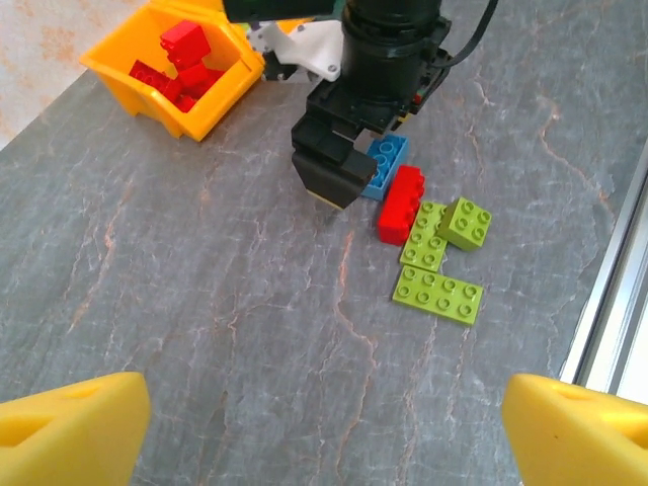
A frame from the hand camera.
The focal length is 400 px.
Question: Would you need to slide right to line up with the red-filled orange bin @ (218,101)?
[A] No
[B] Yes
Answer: A

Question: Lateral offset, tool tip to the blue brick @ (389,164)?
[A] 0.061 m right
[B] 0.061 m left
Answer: A

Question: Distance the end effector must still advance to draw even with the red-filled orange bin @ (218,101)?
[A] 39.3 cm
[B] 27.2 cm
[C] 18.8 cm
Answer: A

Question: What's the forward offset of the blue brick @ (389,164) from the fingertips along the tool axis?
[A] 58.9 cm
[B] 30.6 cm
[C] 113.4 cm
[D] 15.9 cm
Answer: B

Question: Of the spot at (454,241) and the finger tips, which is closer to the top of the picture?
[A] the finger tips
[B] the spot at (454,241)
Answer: B

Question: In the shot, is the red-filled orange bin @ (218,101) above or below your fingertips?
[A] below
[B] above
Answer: B

